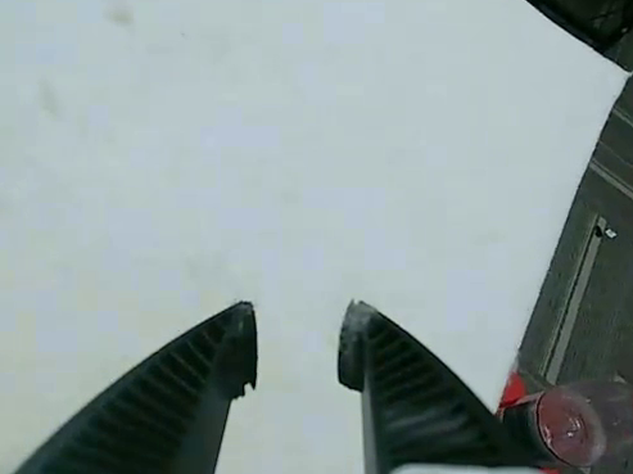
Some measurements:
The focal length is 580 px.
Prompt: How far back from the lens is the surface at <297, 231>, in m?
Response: 0.269 m

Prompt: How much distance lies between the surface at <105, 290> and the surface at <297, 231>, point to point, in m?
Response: 0.089 m

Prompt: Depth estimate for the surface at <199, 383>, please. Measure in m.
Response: 0.104 m

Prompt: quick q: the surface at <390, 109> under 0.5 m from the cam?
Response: Yes

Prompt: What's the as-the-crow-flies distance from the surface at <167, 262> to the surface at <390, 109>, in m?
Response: 0.152 m

